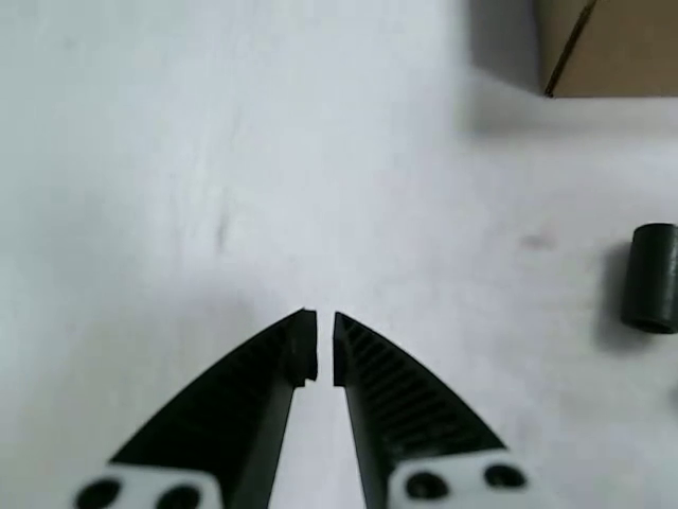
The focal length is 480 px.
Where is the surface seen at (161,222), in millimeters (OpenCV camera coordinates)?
(-74, -14, 199)

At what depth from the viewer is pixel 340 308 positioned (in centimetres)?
17.7

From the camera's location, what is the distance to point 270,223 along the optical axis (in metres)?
0.193

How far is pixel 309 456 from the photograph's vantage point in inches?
6.32

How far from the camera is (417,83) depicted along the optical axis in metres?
0.212

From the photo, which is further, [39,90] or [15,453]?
[39,90]

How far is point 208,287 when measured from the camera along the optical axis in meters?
0.186

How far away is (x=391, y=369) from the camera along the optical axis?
0.110 m

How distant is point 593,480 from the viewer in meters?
0.149

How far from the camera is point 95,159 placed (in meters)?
0.214

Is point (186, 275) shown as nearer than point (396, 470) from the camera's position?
No

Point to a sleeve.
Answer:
(648, 278)

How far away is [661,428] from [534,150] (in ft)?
0.356

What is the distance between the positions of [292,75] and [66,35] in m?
0.126

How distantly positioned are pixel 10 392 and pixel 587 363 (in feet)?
0.681

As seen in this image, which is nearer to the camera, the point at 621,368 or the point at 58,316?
the point at 621,368

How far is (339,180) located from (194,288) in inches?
2.85

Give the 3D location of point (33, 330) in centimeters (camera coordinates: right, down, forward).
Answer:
(-11.9, 2.9, 18.7)
